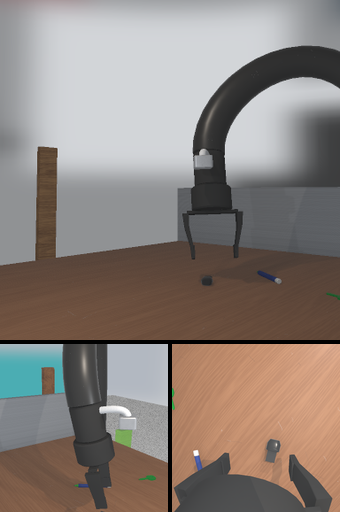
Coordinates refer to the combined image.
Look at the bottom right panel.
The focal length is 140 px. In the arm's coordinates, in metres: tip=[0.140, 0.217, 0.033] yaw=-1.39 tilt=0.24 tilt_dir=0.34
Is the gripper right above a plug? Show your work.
Plug: pixel (272, 450)
Going straight down, the gripper lands at: (263, 456)
Error right in the picture: about 0.015 m
Error up in the picture: about 0.011 m
Picture right, in the arm's axes = (cos(yaw), sin(yaw)) = (cos(-1.39), sin(-1.39)) = (0.180, -0.984)
Picture up, in the arm's axes = (-sin(yaw), cos(yaw)) = (0.984, 0.180)
Move = error right * picture right + error up * picture up = 0.015 * (0.180, -0.984) + 0.011 * (0.984, 0.180) = (0.014, -0.013) m
New position = tip + move = (0.140, 0.217) + (0.014, -0.013) = (0.154, 0.204) m
Length of the move = sqrt(0.014^2 + (-0.013)^2) = 0.019 m
Lined up (within 0.02 m)? 0.019 < 0.02, so yes
